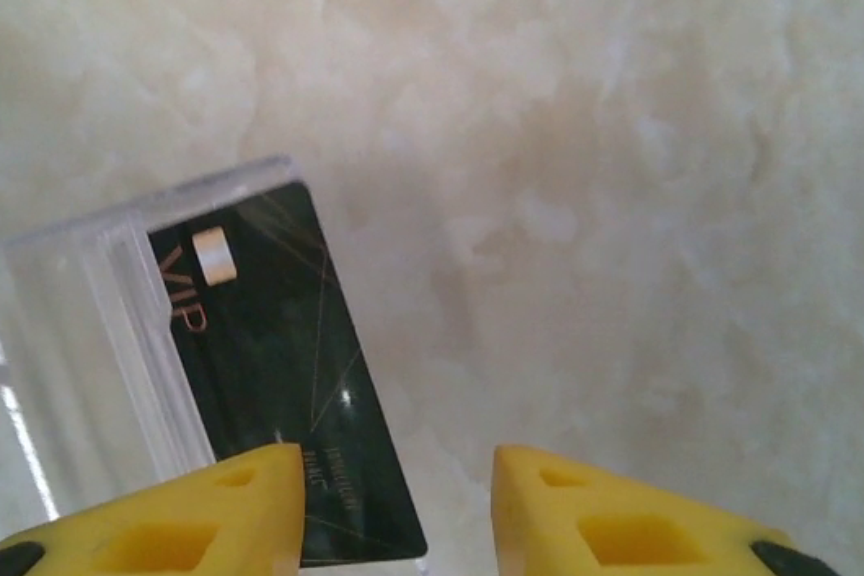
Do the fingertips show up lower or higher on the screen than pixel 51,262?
lower
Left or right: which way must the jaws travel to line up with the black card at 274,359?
left
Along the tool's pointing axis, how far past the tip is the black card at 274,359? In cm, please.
4.4
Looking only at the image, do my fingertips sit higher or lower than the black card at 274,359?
lower
